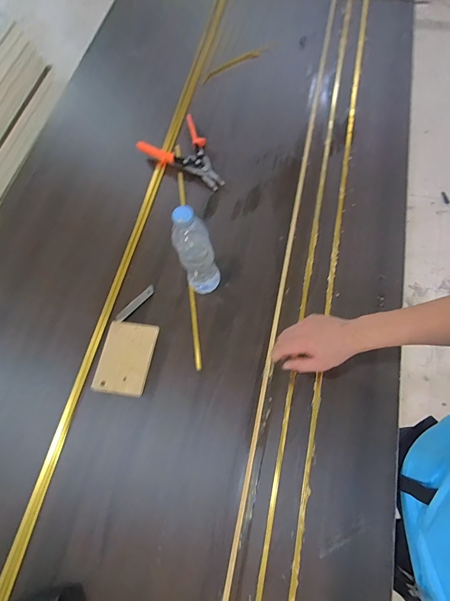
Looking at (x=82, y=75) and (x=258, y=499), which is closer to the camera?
(x=258, y=499)

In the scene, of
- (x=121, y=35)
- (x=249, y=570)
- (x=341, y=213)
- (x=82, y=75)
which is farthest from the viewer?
(x=82, y=75)

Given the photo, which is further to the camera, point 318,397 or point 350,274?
point 350,274

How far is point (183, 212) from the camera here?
0.533m

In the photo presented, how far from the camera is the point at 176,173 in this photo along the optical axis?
0.859 m

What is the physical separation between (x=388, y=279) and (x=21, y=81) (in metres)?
2.224

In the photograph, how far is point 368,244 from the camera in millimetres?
718

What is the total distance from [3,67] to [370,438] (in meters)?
2.381

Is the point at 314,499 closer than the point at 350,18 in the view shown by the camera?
Yes

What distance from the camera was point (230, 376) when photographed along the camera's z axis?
0.631 m

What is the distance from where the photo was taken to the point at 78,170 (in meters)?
1.951

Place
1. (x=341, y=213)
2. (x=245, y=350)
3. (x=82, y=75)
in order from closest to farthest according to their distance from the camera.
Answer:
1. (x=245, y=350)
2. (x=341, y=213)
3. (x=82, y=75)

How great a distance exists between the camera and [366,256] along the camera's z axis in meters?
0.702

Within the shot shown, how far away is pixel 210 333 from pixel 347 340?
0.286 meters

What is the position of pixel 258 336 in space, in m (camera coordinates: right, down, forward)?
(0.070, 0.076, 0.656)

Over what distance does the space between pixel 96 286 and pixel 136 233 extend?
424 mm

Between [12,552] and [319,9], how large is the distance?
1.570 m

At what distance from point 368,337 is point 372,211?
41.2 cm

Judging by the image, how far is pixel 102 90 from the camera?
1.717 m

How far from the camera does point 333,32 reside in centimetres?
104.5

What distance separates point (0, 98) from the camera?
193.0 centimetres

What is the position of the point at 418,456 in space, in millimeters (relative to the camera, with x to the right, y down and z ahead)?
(323, 261, 500)

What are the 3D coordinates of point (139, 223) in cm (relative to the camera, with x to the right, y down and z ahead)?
(-19.4, -17.2, 79.1)
